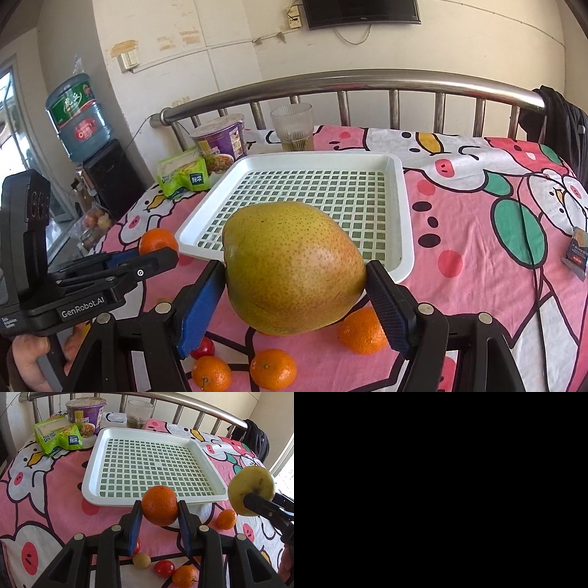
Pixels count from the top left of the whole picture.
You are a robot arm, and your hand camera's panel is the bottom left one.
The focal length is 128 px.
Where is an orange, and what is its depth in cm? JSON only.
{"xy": [159, 504], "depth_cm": 9.9}
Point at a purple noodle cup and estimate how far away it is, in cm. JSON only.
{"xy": [86, 415], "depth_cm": 28.6}
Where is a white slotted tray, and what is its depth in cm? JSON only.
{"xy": [91, 477], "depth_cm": 20.4}
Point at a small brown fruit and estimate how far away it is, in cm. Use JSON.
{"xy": [141, 560], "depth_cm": 14.4}
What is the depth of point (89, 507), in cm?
19.7
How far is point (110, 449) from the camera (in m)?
0.32
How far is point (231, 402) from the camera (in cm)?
154.1
